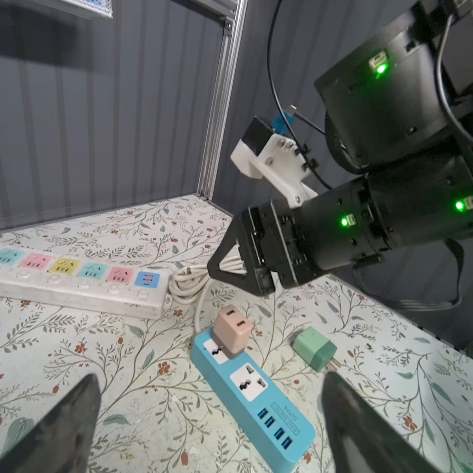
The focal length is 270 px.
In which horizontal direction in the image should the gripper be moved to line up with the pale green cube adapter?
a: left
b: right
b

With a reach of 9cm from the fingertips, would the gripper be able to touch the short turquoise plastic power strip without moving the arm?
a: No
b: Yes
a

